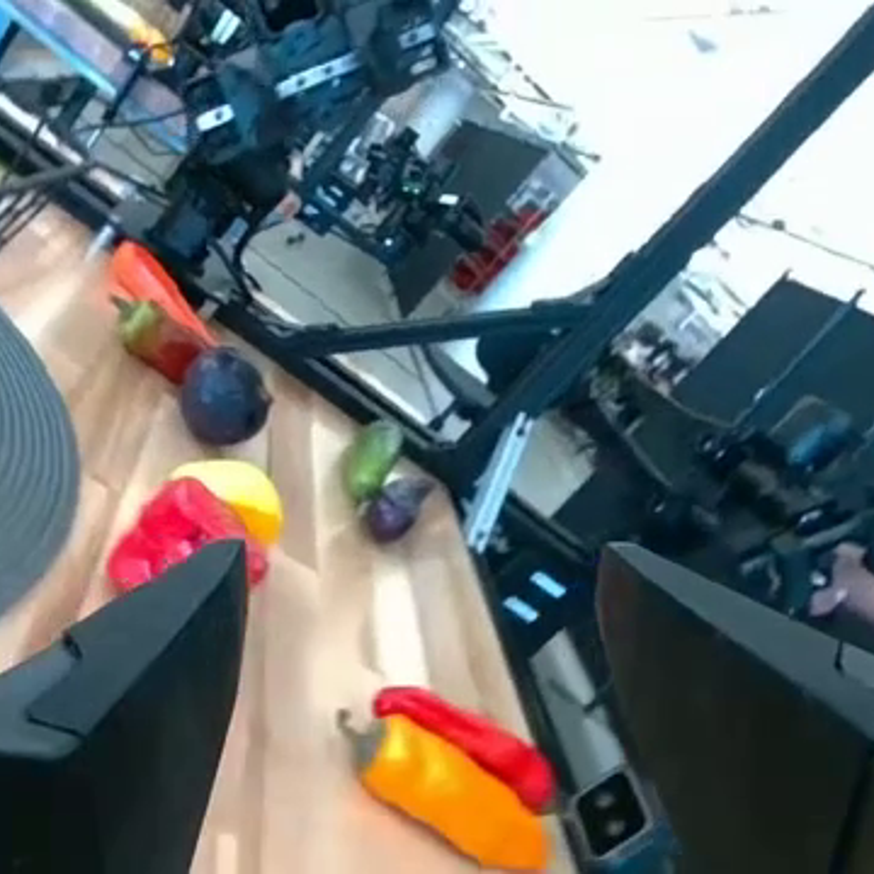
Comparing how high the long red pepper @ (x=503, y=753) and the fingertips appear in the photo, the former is lower.
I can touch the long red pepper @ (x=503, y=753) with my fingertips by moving 2 inches to the right, 10 inches down and 10 inches forward.
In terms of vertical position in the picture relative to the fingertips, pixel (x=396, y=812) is further down.
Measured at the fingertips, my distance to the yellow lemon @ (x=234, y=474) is 13 inches.
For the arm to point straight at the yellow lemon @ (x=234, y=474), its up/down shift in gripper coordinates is 4 inches down.
